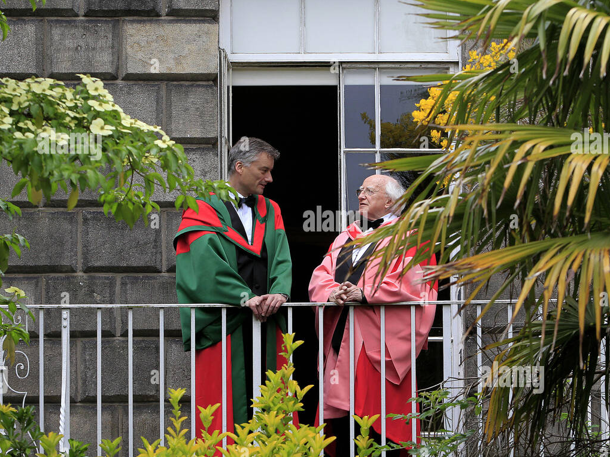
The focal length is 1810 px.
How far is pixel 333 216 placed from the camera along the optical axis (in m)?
15.5

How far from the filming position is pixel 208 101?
45.6ft

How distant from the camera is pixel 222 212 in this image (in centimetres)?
1172

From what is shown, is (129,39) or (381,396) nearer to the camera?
(381,396)

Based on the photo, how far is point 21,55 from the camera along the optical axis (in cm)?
1397

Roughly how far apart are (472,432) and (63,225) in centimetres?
586

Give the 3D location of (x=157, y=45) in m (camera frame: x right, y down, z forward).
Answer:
(-1.14, -1.41, 13.91)

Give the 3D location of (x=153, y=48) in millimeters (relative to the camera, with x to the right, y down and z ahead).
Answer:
(-1163, -1386, 13906)

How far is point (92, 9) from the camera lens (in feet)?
45.6

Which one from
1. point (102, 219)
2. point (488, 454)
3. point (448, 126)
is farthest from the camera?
point (102, 219)

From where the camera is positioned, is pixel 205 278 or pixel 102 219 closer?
pixel 205 278

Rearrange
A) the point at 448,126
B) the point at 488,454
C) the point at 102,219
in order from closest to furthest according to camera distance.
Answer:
the point at 448,126 < the point at 488,454 < the point at 102,219

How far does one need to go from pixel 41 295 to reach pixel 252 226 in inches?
97.8

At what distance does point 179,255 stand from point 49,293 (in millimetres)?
2423

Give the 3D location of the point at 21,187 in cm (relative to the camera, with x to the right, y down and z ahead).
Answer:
(-105, -15, 672)

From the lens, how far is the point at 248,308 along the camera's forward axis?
428 inches

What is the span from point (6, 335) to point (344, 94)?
19.4ft

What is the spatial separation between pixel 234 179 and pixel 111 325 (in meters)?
2.10

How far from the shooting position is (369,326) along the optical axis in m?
11.0

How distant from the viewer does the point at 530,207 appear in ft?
22.3

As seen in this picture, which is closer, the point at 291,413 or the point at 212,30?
the point at 291,413

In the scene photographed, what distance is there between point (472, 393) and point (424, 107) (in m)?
5.60

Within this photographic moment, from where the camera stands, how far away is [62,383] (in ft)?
35.6
